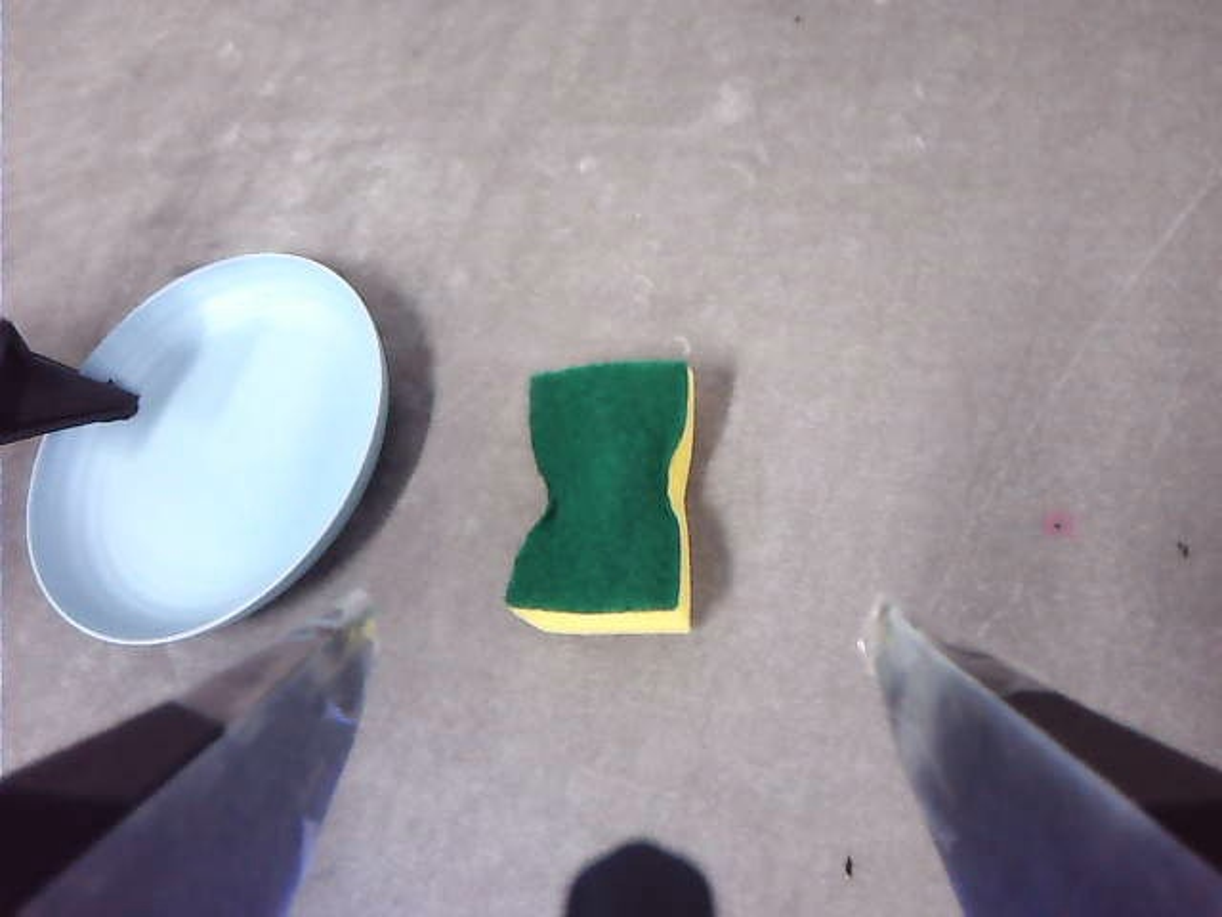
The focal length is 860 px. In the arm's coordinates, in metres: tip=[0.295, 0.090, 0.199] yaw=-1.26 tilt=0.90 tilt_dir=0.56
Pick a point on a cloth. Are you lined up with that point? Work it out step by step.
Cloth: at (606, 493)
Spot straight below the gripper: (781, 785)
Gap right in the picture ~ -0.052 m
Gap up in the picture ~ 0.097 m
Picture right, in the arm's axes = (cos(yaw), sin(yaw)) = (cos(-1.26), sin(-1.26)) = (0.306, -0.952)
Picture up, in the arm's axes = (-sin(yaw), cos(yaw)) = (0.952, 0.306)
Move = gap right * picture right + gap up * picture up = -0.052 * (0.306, -0.952) + 0.097 * (0.952, 0.306) = (0.076, 0.079) m
New position = tip + move = (0.295, 0.090) + (0.076, 0.079) = (0.371, 0.169) m
Distance to move = sqrt(0.076**2 + 0.079**2) = 0.110 m
Lined up (within 0.02 m)? 0.110 >= 0.02, so no
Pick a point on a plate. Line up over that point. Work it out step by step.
Plate: at (193, 459)
Spot straight below the gripper: (781, 785)
Gap right in the picture ~ -0.278 m
Gap up in the picture ~ 0.161 m
Picture right, in the arm's axes = (cos(yaw), sin(yaw)) = (cos(-1.26), sin(-1.26)) = (0.306, -0.952)
Picture up, in the arm's axes = (-sin(yaw), cos(yaw)) = (0.952, 0.306)
Move = gap right * picture right + gap up * picture up = -0.278 * (0.306, -0.952) + 0.161 * (0.952, 0.306) = (0.068, 0.314) m
New position = tip + move = (0.295, 0.090) + (0.068, 0.314) = (0.363, 0.404) m
Distance to move = sqrt(0.068**2 + 0.314**2) = 0.321 m
Lined up already (within 0.02 m)? 0.321 >= 0.02, so no
